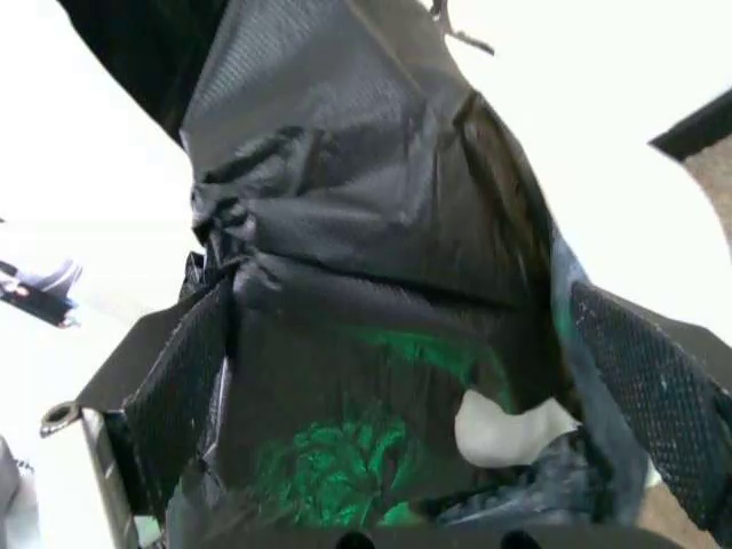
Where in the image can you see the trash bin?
(509, 430)

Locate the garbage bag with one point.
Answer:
(355, 286)

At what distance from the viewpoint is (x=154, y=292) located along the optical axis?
727 mm

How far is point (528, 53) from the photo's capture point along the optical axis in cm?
43.1

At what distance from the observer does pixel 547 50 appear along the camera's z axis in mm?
426

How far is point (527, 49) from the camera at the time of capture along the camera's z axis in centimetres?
42.8

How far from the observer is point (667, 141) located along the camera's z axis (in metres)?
0.488
